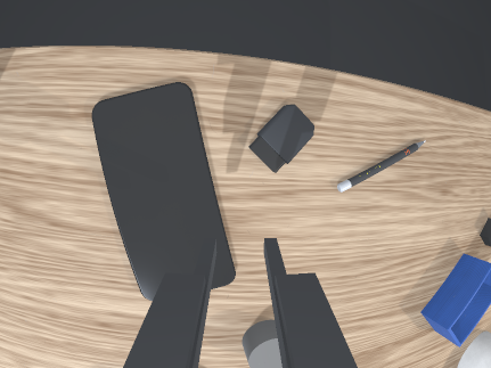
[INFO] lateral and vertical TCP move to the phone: Left: 5.7 centimetres, up: 2.6 centimetres.
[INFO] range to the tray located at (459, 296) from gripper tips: 28.1 centimetres.
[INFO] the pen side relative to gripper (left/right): Right.
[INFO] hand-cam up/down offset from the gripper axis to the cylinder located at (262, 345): Down: 10.4 centimetres.
